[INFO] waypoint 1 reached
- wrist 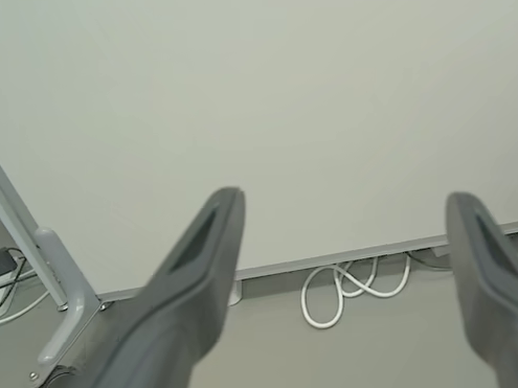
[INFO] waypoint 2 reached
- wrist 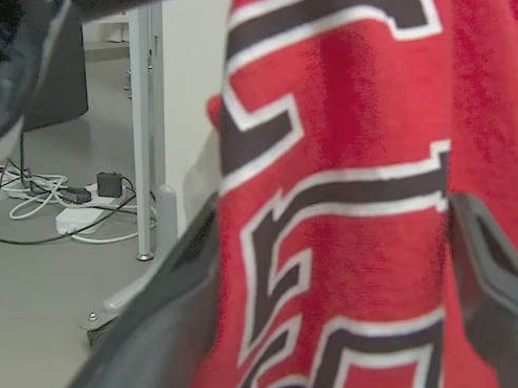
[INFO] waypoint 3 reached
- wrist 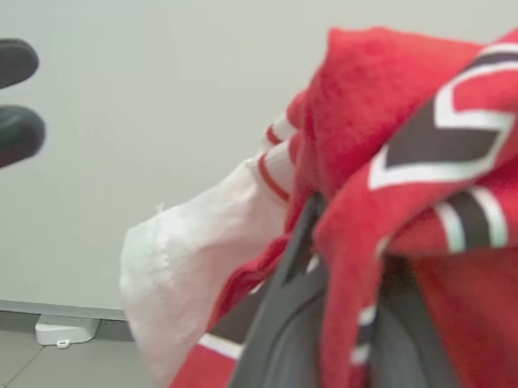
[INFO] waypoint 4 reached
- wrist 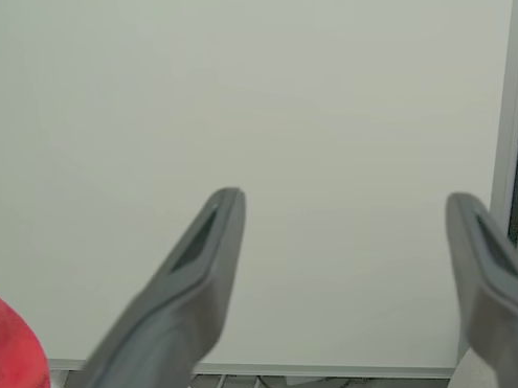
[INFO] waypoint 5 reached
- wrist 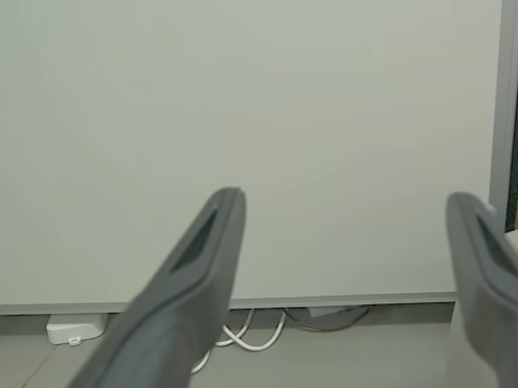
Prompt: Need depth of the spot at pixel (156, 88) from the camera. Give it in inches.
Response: 30.1

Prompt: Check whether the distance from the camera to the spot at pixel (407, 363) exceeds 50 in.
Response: No

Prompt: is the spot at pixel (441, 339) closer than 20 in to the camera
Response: No

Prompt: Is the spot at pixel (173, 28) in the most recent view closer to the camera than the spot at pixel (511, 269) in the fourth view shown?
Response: No

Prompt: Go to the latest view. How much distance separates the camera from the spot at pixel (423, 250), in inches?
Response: 31.6

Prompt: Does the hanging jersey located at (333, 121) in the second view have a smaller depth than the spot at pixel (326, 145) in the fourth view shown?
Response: Yes

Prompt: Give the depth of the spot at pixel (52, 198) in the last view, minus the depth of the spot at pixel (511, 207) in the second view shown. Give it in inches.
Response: 29.7

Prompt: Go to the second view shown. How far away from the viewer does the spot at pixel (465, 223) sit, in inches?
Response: 3.4

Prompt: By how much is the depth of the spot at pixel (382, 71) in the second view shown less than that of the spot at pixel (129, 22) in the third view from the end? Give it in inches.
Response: 23.9

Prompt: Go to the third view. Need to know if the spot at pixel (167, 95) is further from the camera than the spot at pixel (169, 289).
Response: Yes

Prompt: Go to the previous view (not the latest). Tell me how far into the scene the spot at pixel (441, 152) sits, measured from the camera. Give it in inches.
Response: 26.1

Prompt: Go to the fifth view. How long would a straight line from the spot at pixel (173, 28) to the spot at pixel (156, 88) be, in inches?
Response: 3.5

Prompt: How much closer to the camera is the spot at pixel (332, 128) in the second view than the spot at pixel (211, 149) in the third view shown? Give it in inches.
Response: 25.6

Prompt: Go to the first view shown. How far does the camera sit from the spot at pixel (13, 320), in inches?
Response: 49.8

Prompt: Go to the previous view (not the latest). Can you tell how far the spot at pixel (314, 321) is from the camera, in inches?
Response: 30.9

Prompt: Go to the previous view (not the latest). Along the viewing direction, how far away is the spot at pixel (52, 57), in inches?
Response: 28.1

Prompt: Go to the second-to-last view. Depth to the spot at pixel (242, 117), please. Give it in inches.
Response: 27.4

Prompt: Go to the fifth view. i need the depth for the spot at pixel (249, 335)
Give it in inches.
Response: 36.5

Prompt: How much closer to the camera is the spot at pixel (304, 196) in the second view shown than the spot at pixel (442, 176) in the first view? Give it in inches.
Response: 25.8

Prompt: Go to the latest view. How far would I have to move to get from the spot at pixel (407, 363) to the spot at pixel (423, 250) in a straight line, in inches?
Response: 7.3

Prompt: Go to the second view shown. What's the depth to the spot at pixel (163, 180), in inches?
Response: 39.0

